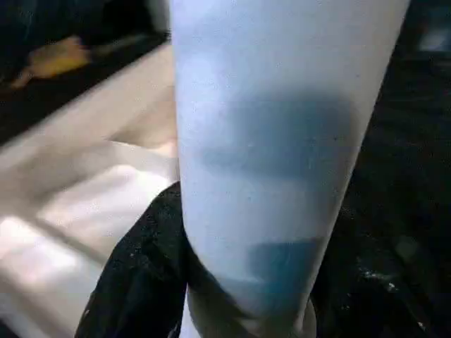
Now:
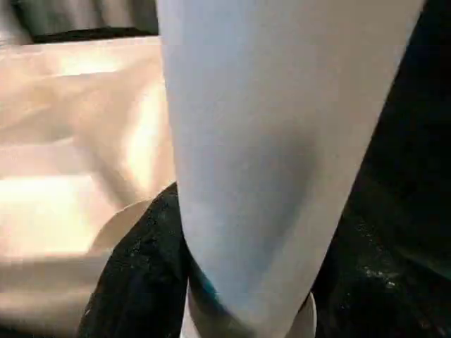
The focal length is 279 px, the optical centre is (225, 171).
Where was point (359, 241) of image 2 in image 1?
on the gripper
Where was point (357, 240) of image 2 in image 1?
on the gripper
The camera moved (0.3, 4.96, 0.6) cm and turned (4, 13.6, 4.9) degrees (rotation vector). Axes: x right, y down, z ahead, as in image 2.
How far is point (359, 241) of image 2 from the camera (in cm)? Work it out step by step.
In image 1: it moves with the camera, so can't triangulate
Estimated depth ≈ 6.7 cm
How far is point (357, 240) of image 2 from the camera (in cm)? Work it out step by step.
In image 1: it moves with the camera, so can't triangulate
Estimated depth ≈ 6.7 cm
